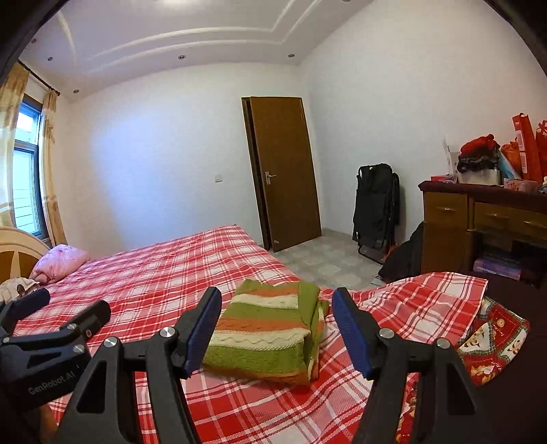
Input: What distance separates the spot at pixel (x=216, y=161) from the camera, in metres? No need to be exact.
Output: 2.38 m.
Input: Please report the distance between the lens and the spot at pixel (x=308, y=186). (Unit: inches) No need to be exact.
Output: 111 in.
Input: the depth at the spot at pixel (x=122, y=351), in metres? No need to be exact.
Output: 0.06 m.
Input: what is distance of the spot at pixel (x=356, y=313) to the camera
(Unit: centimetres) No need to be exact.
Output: 9 cm.
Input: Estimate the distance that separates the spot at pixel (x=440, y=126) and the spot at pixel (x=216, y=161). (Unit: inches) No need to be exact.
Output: 94 in.
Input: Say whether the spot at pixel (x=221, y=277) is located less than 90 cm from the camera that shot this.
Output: Yes.
